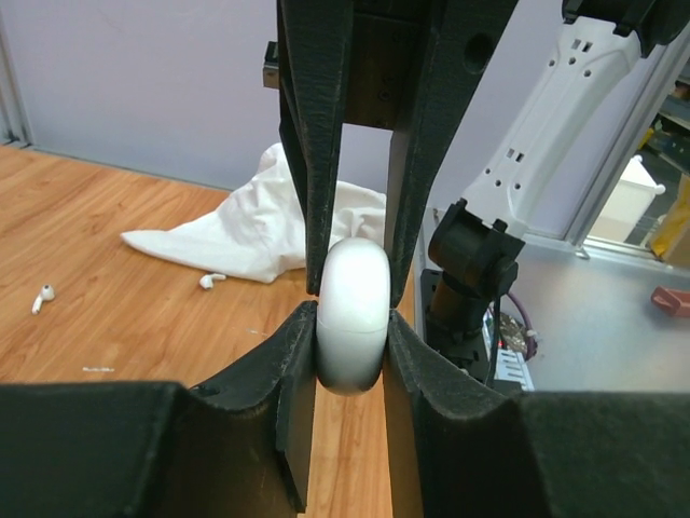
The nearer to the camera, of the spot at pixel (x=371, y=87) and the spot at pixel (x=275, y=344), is the spot at pixel (x=275, y=344).
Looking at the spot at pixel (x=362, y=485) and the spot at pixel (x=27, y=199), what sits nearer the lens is the spot at pixel (x=362, y=485).
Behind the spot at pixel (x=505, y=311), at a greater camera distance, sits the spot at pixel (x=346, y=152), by 175 mm.
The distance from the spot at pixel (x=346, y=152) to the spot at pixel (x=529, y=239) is 357 mm.
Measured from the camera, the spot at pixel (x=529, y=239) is 743 mm away.
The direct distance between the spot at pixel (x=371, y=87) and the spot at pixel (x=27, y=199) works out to 613 mm.
